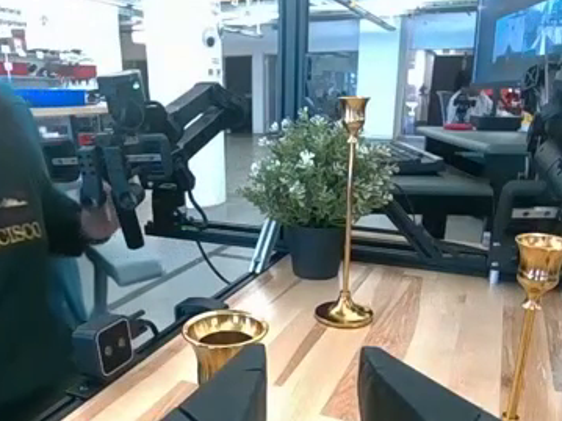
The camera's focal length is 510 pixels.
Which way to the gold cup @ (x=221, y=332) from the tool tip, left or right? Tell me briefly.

Pretty sure it's left.

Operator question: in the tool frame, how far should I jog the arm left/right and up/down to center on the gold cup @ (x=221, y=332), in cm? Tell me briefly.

Shift 2.8 centimetres to the left and 3.6 centimetres down.

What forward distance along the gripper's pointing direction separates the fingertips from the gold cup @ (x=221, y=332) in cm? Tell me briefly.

Around 8.8 centimetres to go.

